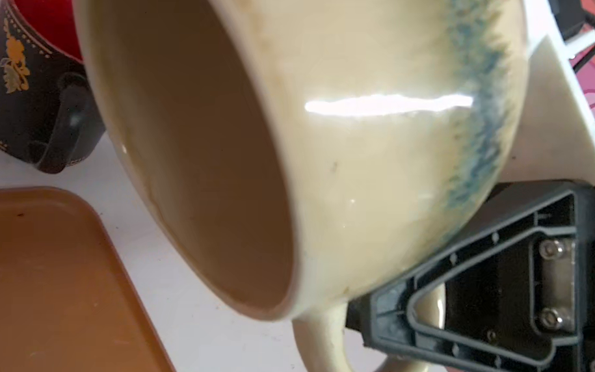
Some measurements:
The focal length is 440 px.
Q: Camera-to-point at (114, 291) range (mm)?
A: 365
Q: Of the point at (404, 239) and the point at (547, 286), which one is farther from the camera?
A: point at (547, 286)
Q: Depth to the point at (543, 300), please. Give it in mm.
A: 140
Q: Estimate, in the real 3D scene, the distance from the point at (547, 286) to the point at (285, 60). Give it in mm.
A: 124
